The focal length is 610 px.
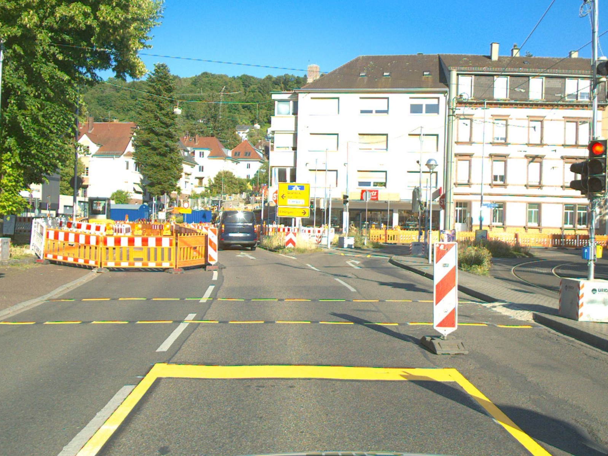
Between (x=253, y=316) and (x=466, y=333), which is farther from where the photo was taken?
(x=253, y=316)

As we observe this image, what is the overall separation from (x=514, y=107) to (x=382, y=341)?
4704 centimetres

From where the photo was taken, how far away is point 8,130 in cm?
1964

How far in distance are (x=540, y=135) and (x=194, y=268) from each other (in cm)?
3964

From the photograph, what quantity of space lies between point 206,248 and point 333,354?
1343 centimetres

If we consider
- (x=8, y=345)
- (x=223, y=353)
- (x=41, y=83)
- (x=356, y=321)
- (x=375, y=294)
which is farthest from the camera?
(x=41, y=83)

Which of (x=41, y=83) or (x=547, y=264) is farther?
(x=547, y=264)

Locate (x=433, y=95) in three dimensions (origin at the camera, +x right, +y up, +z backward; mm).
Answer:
(10864, 10577, -51033)

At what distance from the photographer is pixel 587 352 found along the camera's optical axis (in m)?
7.50

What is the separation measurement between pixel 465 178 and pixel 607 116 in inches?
501

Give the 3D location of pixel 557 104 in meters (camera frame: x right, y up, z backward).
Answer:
(21.12, 9.80, -50.48)

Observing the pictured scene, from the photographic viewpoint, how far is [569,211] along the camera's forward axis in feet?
185

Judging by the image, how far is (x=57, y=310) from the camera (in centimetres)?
1072

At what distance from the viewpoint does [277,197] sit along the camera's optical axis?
35028mm

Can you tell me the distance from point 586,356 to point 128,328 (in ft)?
19.8

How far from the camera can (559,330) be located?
914 centimetres

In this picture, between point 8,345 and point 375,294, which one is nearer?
point 8,345

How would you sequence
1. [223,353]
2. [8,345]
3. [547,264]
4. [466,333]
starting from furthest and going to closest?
[547,264]
[466,333]
[8,345]
[223,353]

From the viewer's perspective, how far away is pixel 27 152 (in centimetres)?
1966

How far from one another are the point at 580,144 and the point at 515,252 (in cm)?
2316

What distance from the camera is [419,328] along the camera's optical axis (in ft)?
29.6

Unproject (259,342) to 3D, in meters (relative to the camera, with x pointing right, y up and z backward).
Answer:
(-0.56, -1.38, -7.77)

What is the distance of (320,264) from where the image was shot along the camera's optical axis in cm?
2263
